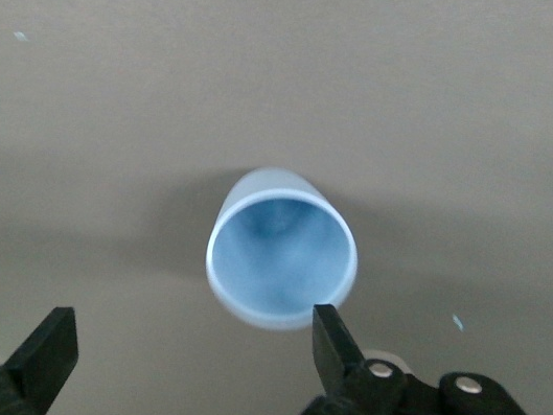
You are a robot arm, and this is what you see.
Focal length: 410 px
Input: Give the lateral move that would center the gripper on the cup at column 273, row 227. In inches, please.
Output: I'd say 2.0 inches to the right.
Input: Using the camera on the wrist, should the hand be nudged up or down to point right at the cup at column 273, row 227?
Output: Nudge it up.
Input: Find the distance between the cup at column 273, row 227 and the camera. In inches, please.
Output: About 12.4 inches.
